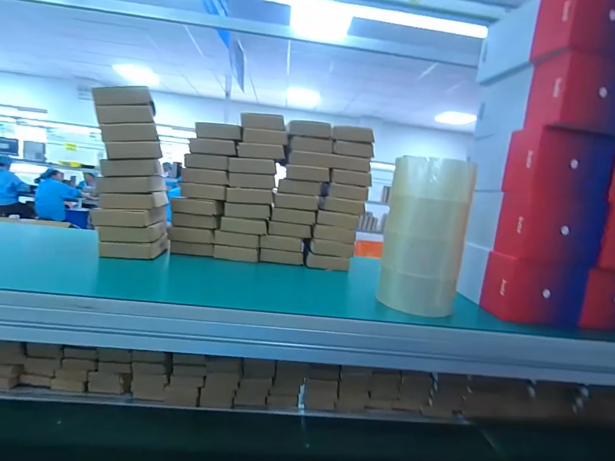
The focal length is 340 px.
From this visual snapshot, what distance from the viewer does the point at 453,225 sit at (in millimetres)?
442

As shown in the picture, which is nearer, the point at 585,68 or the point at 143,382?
the point at 585,68

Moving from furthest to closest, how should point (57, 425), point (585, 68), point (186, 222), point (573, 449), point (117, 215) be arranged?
point (573, 449) → point (57, 425) → point (186, 222) → point (117, 215) → point (585, 68)

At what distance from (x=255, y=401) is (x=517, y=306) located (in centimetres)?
66.1

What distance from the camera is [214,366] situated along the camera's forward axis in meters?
0.799

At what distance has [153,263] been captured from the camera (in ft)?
1.951

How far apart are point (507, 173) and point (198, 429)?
826 millimetres

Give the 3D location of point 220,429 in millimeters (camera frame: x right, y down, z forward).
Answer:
(-206, 474, 802)

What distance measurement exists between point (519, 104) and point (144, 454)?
3.196 feet

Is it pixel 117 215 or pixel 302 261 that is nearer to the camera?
pixel 117 215

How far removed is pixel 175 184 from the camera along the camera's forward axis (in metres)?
0.585

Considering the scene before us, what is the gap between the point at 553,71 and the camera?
0.443m

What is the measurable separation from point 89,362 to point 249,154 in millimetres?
658

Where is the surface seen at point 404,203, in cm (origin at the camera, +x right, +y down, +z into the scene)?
(12.7, -3.5, 44.2)

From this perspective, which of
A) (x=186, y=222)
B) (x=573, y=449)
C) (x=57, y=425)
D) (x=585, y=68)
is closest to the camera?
(x=585, y=68)

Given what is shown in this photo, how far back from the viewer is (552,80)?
44.3cm

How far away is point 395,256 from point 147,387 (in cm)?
70.1

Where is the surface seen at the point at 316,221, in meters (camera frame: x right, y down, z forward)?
(0.016, -0.017, 0.619)

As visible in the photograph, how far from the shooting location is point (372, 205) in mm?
630

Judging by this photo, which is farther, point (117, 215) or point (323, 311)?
point (323, 311)

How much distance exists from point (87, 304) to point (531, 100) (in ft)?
2.046

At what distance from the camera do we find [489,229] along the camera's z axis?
528 millimetres

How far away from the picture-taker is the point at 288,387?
0.874m
